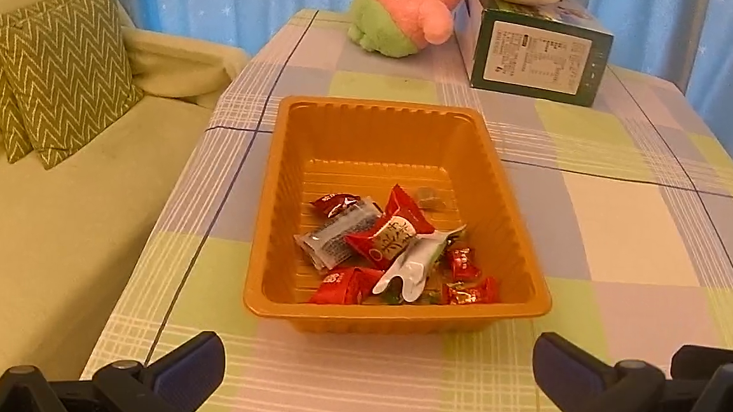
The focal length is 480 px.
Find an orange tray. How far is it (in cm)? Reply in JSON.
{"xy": [330, 144], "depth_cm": 50.5}
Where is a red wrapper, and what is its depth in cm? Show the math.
Position in the image: (404, 222)
Edges: (366, 258), (416, 206)
Size in the image = √((416 - 366)² + (258 - 206)²) = 72 px
Actual size ≈ 6.1 cm
Depth = focal length × actual size / size in the image = 480 × 6.1 / 72 = 40.7 cm
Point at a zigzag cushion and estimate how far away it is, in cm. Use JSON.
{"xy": [65, 63], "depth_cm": 92.5}
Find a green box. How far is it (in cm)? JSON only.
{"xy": [549, 52], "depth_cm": 63.2}
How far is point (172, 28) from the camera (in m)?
1.277
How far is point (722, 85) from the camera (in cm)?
86.9
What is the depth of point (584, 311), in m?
0.402
